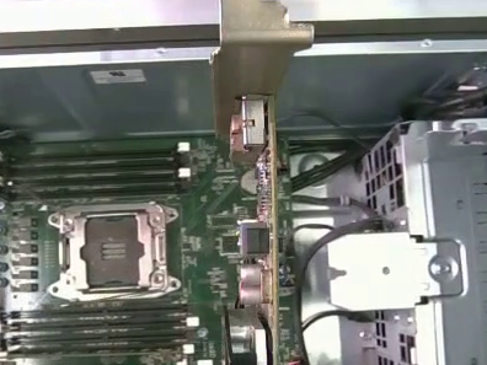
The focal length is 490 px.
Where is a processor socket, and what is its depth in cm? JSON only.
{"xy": [113, 245], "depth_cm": 38.3}
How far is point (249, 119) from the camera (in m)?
0.15
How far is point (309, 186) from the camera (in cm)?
40.8
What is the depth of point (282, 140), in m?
0.40
